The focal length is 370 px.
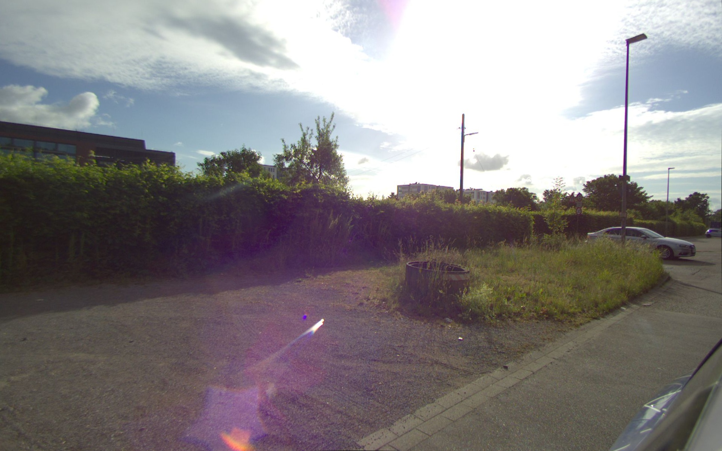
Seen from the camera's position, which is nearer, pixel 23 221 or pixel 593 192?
pixel 23 221

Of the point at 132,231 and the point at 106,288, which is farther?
the point at 132,231

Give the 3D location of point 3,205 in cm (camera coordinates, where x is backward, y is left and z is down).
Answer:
(-647, 611, -26)

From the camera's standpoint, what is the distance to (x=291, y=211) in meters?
10.4

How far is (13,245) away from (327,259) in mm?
6219

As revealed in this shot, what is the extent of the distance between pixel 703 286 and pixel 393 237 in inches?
326

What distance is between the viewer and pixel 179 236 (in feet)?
27.7

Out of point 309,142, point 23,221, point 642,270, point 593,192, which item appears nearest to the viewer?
point 23,221

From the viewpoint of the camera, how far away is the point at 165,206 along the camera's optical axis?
8.23m

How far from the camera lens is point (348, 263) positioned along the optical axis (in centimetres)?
995

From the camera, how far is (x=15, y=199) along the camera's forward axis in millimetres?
6665

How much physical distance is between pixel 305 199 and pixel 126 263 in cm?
462

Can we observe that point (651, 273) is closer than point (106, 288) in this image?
No

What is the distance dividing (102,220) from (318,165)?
1100 centimetres

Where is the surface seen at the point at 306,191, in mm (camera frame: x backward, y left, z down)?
(-10920, 1454, -844)

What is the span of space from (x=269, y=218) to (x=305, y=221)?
3.22ft

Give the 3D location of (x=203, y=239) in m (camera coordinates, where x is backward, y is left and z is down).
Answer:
(-8.67, 3.55, 0.40)

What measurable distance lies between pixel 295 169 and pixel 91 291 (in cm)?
1233

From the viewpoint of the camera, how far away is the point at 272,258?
31.3 ft

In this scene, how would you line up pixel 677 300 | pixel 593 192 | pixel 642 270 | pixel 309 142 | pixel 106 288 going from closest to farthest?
1. pixel 106 288
2. pixel 677 300
3. pixel 642 270
4. pixel 309 142
5. pixel 593 192

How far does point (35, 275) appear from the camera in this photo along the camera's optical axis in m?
6.60

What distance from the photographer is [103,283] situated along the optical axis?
6.61m

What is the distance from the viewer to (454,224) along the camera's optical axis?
15.5 m
